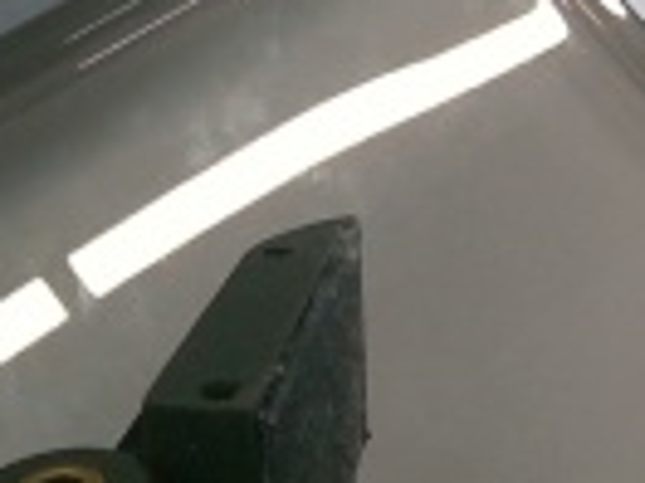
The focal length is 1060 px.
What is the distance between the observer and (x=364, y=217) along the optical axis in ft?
0.540

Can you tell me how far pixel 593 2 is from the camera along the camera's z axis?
0.604 ft

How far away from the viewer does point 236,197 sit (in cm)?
16.3

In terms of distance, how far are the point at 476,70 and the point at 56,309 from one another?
75mm

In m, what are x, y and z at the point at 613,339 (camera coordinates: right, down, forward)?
(0.046, 0.015, 0.161)

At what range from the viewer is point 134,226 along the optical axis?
0.526 feet

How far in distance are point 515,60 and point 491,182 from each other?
0.077 feet

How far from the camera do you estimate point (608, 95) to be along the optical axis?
6.97 inches

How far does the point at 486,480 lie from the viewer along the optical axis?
0.498 ft

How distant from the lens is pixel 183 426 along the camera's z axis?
74 mm

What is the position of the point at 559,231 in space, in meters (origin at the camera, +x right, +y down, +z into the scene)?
(0.038, -0.002, 0.167)

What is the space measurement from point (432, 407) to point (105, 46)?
0.074 metres

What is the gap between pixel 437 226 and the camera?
0.165m

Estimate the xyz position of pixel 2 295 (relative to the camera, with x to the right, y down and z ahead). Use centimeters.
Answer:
(-4.3, 0.8, 15.5)

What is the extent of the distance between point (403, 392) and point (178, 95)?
57mm

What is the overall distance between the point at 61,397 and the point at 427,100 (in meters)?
0.071

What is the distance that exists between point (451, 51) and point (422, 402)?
0.059 meters

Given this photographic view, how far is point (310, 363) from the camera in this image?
0.087 metres
